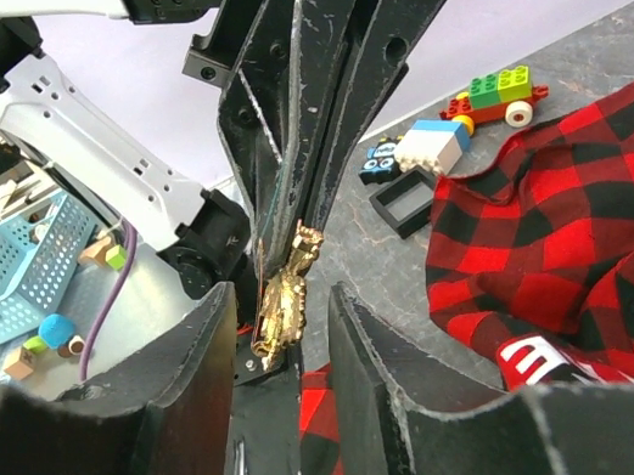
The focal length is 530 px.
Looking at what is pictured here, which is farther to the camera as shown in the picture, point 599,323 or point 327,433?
point 327,433

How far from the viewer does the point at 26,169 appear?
1.319 meters

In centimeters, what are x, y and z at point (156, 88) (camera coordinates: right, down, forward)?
(-23.0, -21.4, 73.5)

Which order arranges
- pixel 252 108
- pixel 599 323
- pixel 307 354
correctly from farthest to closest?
pixel 307 354, pixel 599 323, pixel 252 108

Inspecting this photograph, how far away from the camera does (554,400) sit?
0.035m

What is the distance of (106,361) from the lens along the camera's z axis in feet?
2.156

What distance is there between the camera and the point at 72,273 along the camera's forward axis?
0.851 m

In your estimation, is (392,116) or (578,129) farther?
(392,116)

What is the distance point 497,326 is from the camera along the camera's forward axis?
12.86 inches

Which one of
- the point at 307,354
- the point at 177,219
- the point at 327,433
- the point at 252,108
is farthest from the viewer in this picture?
the point at 307,354

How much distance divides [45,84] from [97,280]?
0.449m

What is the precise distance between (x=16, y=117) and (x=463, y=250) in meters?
0.407

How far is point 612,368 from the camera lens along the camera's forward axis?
12.49 inches

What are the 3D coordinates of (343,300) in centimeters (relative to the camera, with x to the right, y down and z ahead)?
(0.6, 1.5, 12.5)

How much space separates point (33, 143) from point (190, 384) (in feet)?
1.391

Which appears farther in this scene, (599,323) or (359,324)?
(599,323)

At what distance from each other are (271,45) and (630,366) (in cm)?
30.4

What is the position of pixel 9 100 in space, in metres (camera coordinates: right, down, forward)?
(-0.244, -0.109, 0.400)

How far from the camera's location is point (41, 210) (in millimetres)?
993

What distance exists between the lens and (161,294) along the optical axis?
0.707 meters

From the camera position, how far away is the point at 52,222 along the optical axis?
852 millimetres

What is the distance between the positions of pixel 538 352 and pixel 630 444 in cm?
27.5

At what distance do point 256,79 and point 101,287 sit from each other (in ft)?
2.251
